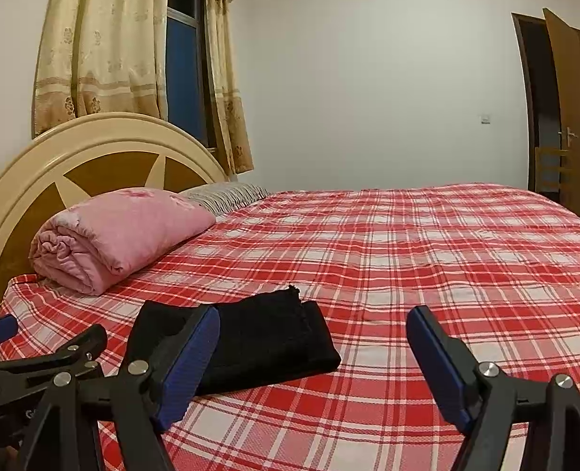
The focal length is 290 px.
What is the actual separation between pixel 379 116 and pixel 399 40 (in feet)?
2.336

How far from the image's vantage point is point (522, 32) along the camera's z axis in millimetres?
1436

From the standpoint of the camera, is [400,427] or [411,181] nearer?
[400,427]

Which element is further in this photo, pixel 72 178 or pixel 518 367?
pixel 72 178

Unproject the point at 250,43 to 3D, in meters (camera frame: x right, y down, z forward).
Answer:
(-0.394, -1.735, 2.220)

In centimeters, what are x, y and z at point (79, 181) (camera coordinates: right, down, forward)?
(-84.6, -20.7, 92.4)

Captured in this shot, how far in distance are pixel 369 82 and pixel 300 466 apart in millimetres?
2432

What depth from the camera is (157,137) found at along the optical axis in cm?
132.8

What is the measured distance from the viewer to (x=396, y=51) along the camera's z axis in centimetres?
191.9

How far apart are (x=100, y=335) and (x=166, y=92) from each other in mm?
1647

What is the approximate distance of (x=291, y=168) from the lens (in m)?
2.419

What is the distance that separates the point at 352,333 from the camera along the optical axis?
0.429 metres

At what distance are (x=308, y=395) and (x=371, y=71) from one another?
2.376 metres

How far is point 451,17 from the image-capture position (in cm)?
165.9

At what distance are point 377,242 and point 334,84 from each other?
184.8 cm

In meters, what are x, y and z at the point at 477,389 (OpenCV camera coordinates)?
(0.060, 0.051, 0.070)

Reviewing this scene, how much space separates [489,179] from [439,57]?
111.0 centimetres

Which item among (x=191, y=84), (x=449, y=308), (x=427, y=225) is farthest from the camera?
(x=191, y=84)

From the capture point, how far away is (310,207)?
1264 millimetres

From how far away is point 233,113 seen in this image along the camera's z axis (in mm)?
1887

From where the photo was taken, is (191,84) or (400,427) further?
(191,84)

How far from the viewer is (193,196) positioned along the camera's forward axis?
1253 millimetres

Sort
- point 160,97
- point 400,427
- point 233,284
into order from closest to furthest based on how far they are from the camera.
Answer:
point 400,427, point 233,284, point 160,97
